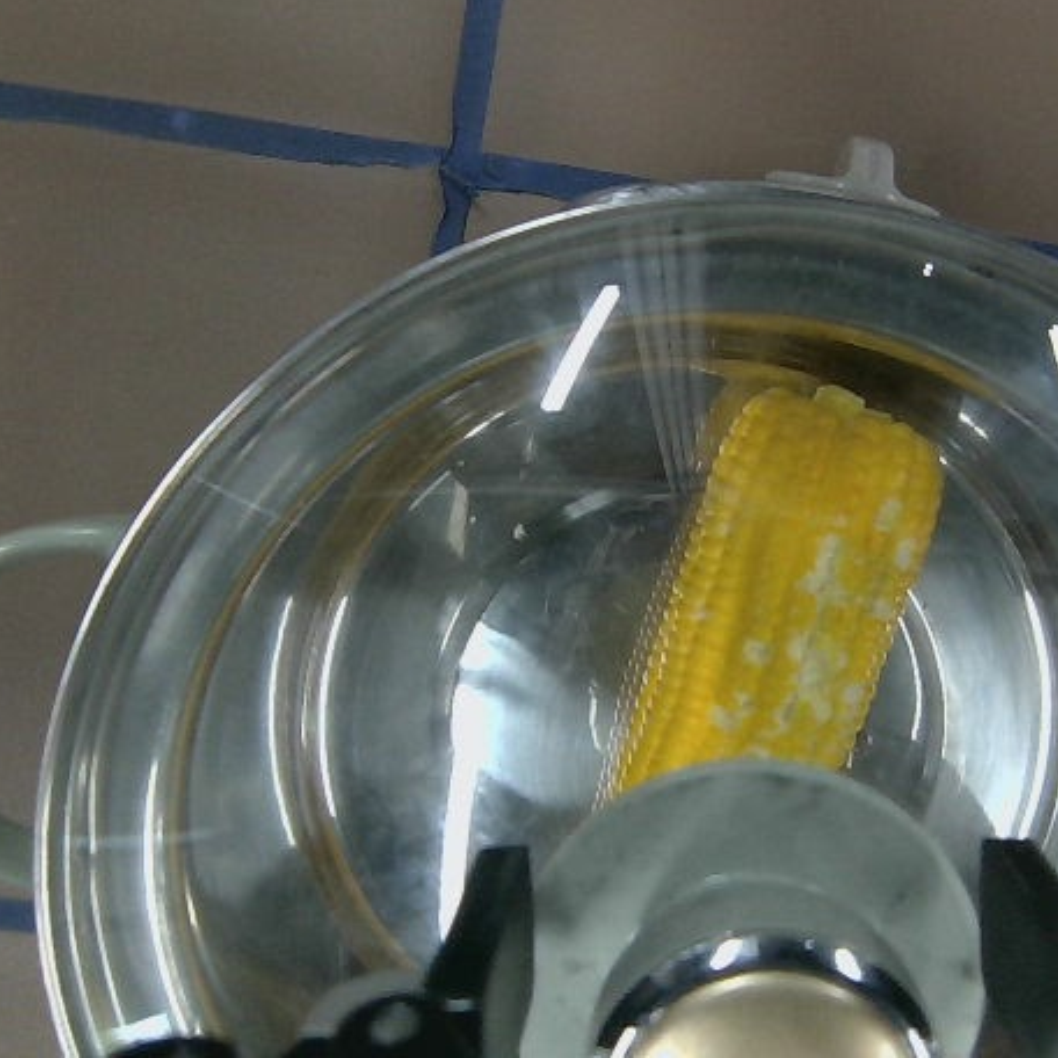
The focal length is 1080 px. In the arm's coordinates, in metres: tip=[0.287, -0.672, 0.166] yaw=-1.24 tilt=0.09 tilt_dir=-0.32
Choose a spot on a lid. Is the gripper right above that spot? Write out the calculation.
Lid: at (346, 676)
Going straight down, the gripper lands at: (752, 889)
Error right in the image ~ -0.084 m
Error up in the image ~ 0.013 m
Image right, in the arm's axes = (cos(yaw), sin(yaw)) = (cos(-1.24), sin(-1.24)) = (0.325, -0.946)
Image up, in the arm's axes = (-sin(yaw), cos(yaw)) = (0.946, 0.325)
Move = error right * image right + error up * image up = -0.084 * (0.325, -0.946) + 0.013 * (0.946, 0.325) = (-0.015, 0.084) m
Target = tip + move = (0.287, -0.672) + (-0.015, 0.084) = (0.272, -0.588) m
Length of the move = sqrt((-0.015)**2 + 0.084**2) = 0.085 m
Lined up (within 0.02 m)? 0.085 >= 0.02, so no
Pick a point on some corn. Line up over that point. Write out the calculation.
Corn: at (799, 560)
Going straight down, the gripper lands at: (752, 889)
Error right in the image ~ 0.020 m
Error up in the image ~ 0.042 m
Image right, in the arm's axes = (cos(yaw), sin(yaw)) = (cos(-1.24), sin(-1.24)) = (0.325, -0.946)
Image up, in the arm's axes = (-sin(yaw), cos(yaw)) = (0.946, 0.325)
Move = error right * image right + error up * image up = 0.020 * (0.325, -0.946) + 0.042 * (0.946, 0.325) = (0.046, -0.005) m
Target = tip + move = (0.287, -0.672) + (0.046, -0.005) = (0.333, -0.677) m
Length of the move = sqrt(0.046**2 + (-0.005)**2) = 0.046 m
Already lined up (within 0.02 m)? 0.046 >= 0.02, so no
